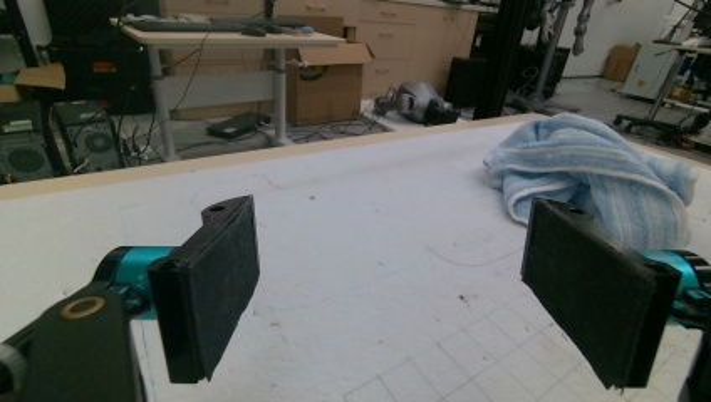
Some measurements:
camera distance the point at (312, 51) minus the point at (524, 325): 2.04 m.
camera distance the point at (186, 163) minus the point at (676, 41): -3.01 m.
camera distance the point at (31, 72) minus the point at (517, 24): 0.69 m.
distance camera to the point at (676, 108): 3.10 m.
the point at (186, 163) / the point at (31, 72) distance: 2.45 m.
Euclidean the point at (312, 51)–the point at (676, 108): 3.14 m.
